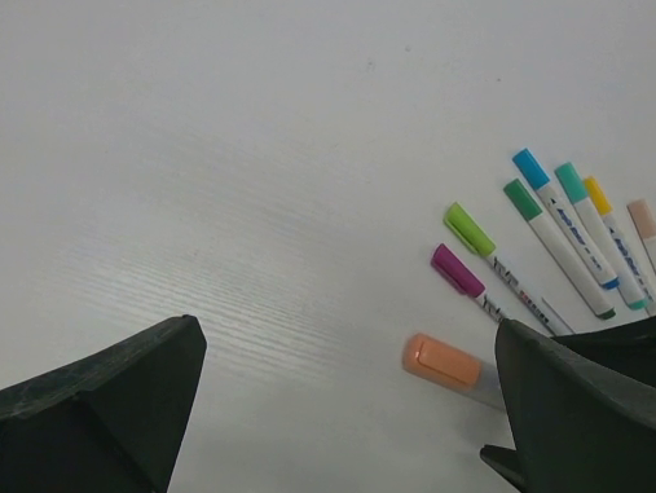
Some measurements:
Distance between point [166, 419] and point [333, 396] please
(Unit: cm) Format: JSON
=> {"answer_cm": 18.1}
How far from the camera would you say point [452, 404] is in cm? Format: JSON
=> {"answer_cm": 31.3}
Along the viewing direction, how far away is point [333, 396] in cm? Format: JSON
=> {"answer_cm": 29.7}
